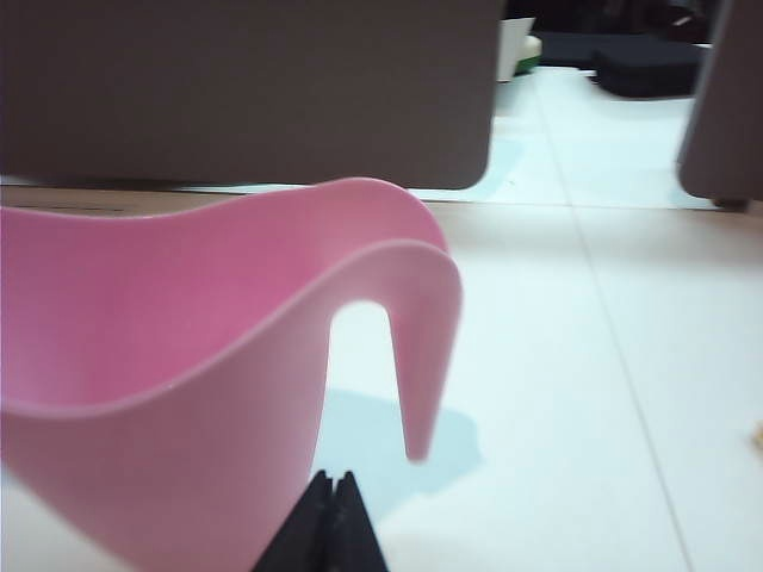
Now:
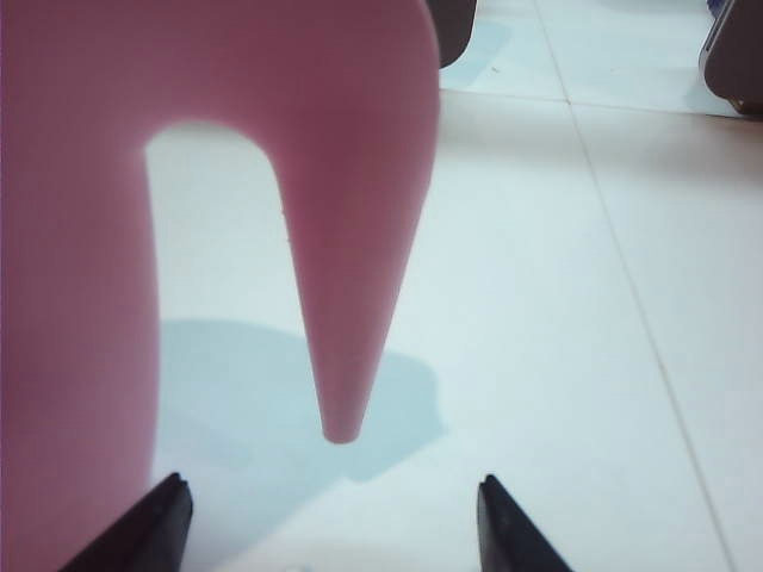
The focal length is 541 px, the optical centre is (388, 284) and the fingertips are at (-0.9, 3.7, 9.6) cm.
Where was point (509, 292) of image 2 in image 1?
[527, 361]
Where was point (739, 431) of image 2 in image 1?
[693, 453]
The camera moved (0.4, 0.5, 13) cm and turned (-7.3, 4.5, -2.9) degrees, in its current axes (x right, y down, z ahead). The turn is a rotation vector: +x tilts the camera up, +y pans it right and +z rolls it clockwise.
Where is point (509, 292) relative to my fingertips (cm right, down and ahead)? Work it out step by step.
Same point in image 1: (527, 361)
Lens distortion: small
Corrected for the turn = (527, 361) rotated by (7.3, -4.5, 2.9) degrees = (479, 297)
Shift in x = 479 - 509 = -30 px
Pixels from centre = 479 - 388 = 91 px
Depth = (focal length × move right - pixels from centre × move ahead) / shift = (541 × 0.4 - 91 × 13) / (-30) = (216.4 - 1183) / (-30) = -966.6 / (-30) = 32.2 cm
Right of the camera = (x - centre x) × depth / focal length = (509 - 388) × 32.2 / 541 = 7.2 cm
Down from the camera = (y - centre y) × depth / focal length = (292 - 284) × 32.2 / 541 = 0.5 cm
Offset = (right, down, depth) - fingertips = (7.2, 0.5, 32.2) - (-0.9, 3.7, 9.6) = (8.1, -3.2, 22.6) cm
Is that point where the fingertips would close? no
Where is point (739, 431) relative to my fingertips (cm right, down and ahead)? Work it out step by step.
Same point in image 1: (693, 453)
Lens distortion: small
Corrected for the turn = (693, 453) rotated by (7.3, -4.5, 2.9) degrees = (624, 388)
Shift in x = 624 - 739 = -115 px
Pixels from centre = 624 - 388 = 236 px
Depth = (focal length × move right - pixels from centre × move ahead) / shift = (541 × 0.4 - 236 × 13) / (-115) = (216.4 - 3068) / (-115) = -2851.6 / (-115) = 24.8 cm
Right of the camera = (x - centre x) × depth / focal length = (739 - 388) × 24.8 / 541 = 16.1 cm
Down from the camera = (y - centre y) × depth / focal length = (431 - 284) × 24.8 / 541 = 6.7 cm
Offset = (right, down, depth) - fingertips = (16.1, 6.7, 24.8) - (-0.9, 3.7, 9.6) = (17.0, 3.0, 15.2) cm
Is that point where the fingertips would close? no
